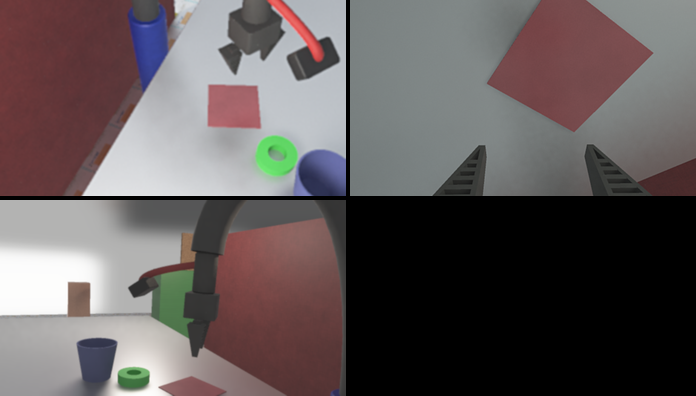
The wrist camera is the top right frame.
**Question:** For my depth test, please say which of pixel (493, 123) and pixel (483, 11) is the farther object.
**Answer:** pixel (493, 123)

**Question:** How far from the camera would you say pixel (676, 49) is? Use mm.
**Answer:** ~207 millimetres

**Question:** Checking: how far is the tile at (568, 59) from my camera right now? Use mm.
**Answer:** ~209 millimetres

**Question:** Guess how far pixel (558, 27) is from the lens. Use mm.
**Answer:** ~195 millimetres

**Question:** How far into the scene is pixel (649, 127), counting from the camera? Use mm.
**Answer:** ~250 millimetres

**Question:** Is it more than 300 millimetres from the camera to pixel (581, 16)? Reply YES or NO.
**Answer:** NO

**Question:** What is the distance between the camera and pixel (567, 72)? Use mm.
**Answer:** ~215 millimetres

